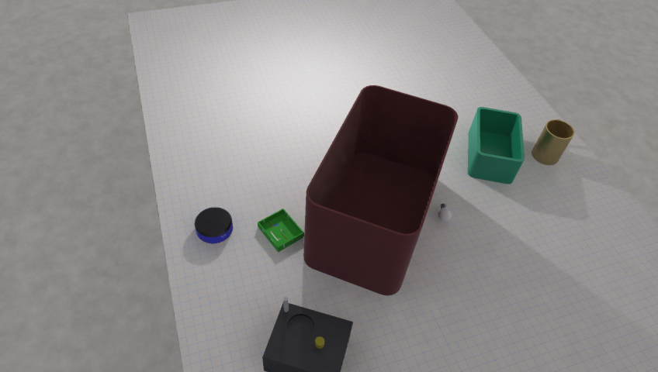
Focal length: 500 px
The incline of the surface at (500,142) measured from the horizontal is 0 degrees.
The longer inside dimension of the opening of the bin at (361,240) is 39 cm.
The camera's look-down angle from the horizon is 50 degrees.
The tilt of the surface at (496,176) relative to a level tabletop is 90 degrees.
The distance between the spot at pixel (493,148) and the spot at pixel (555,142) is 16 cm.
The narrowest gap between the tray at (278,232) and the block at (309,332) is 16 cm.
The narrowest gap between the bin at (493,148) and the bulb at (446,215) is 14 cm.
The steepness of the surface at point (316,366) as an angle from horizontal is 0 degrees.
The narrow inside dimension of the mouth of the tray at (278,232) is 7 cm.
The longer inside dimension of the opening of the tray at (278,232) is 8 cm.
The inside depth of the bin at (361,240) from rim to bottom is 23 cm.
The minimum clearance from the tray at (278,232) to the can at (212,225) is 6 cm.
